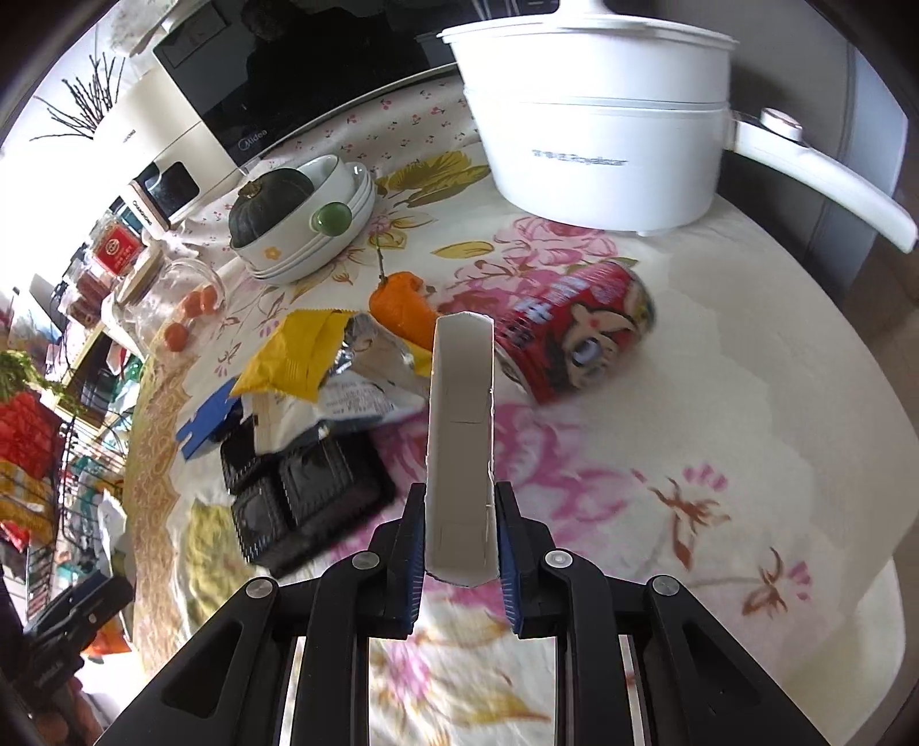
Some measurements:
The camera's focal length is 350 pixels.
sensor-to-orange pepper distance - 9 inches
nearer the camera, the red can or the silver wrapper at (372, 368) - The red can
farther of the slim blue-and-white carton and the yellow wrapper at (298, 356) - The yellow wrapper
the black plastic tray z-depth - 7 inches
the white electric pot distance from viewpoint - 7 inches
